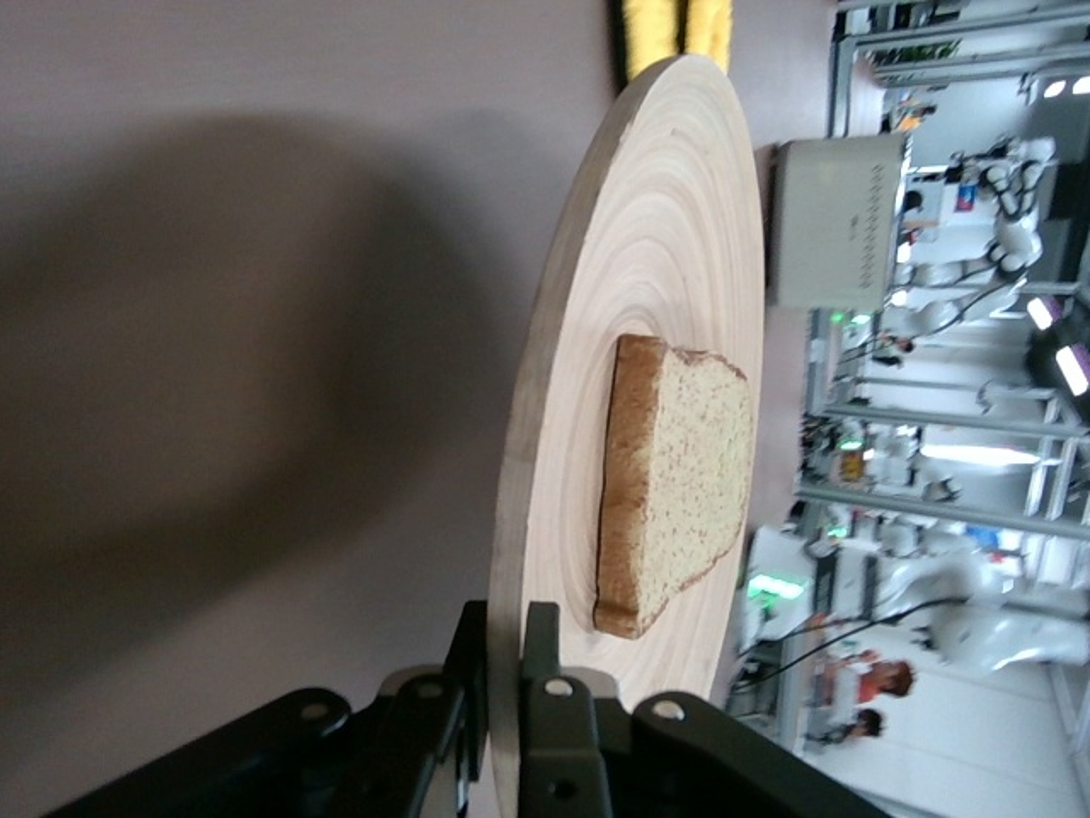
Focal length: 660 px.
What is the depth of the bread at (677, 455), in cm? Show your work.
Actual span ≈ 10.3 cm
Opposite edges: (663, 609), (688, 351)
Apparent span = √((688 - 663)² + (609 - 351)²) = 259 px
Distance = focal length · actual span / apparent span = 660 · 10.3 / 259 = 26.2 cm
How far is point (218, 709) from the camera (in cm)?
20.6
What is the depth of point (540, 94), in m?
0.35
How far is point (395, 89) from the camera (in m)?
0.25
